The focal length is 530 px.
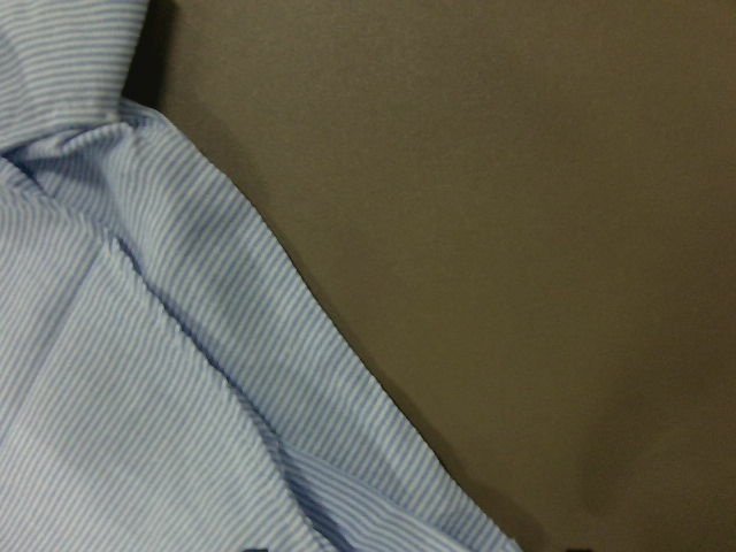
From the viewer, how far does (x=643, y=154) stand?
141mm

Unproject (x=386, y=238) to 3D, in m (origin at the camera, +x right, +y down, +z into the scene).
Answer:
(0.005, -0.011, 0.157)

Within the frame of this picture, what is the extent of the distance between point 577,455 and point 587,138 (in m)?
0.088

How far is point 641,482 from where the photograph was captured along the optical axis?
0.482ft

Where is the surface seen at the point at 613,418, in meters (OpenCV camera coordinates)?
(0.068, 0.040, 0.147)

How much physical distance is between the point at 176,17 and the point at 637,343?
16.8 cm

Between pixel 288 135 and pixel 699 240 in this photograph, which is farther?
pixel 288 135

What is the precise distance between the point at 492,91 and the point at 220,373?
11.4cm

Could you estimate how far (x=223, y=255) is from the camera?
0.529 ft

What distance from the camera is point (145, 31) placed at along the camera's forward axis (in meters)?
0.169

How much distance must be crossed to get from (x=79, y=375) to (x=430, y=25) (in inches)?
6.04

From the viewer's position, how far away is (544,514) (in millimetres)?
153

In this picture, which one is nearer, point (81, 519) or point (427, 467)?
point (427, 467)

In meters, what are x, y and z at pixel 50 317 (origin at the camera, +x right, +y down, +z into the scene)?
(-0.104, 0.014, 0.173)

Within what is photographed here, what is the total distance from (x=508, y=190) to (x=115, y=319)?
0.126 metres

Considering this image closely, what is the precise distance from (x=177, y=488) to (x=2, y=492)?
73 millimetres

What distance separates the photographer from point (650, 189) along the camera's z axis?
0.462 feet

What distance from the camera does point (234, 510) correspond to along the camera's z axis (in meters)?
0.161

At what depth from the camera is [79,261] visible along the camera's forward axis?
0.170 metres

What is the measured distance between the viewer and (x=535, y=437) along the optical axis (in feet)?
0.500
